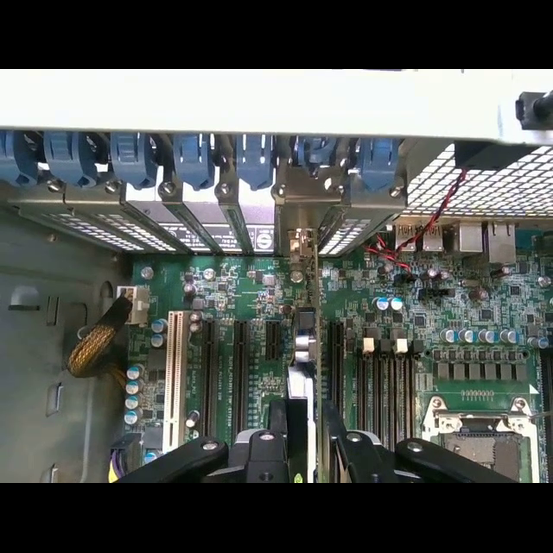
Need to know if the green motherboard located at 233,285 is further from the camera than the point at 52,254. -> yes
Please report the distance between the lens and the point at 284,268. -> 0.231 metres
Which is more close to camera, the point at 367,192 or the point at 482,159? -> the point at 482,159
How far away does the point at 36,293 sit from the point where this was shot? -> 0.148 metres
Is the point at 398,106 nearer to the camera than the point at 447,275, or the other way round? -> the point at 398,106
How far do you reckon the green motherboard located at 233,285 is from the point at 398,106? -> 0.166 metres
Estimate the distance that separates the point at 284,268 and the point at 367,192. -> 0.116 metres
